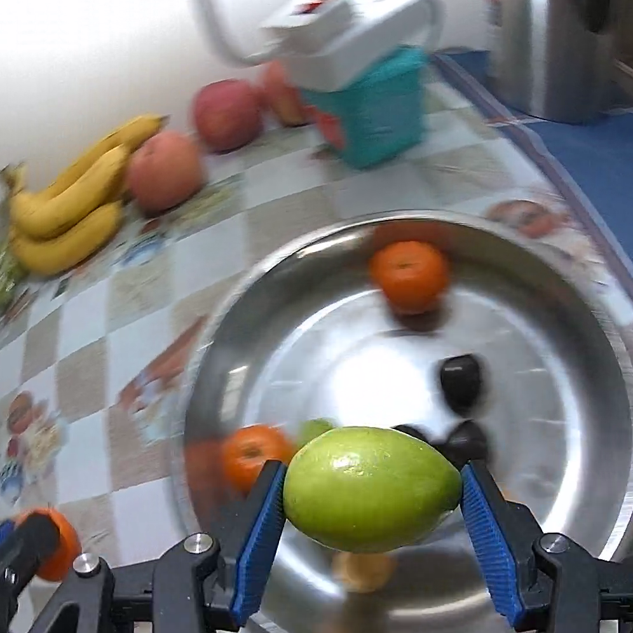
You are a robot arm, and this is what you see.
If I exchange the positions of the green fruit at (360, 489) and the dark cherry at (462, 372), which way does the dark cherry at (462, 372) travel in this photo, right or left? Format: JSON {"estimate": "left"}
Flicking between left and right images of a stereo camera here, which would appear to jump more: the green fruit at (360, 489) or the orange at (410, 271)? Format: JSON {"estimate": "the green fruit"}
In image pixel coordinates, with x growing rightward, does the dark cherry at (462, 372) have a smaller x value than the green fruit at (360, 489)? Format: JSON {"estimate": "no"}
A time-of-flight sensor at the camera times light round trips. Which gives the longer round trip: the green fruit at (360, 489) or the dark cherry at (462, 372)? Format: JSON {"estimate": "the dark cherry"}
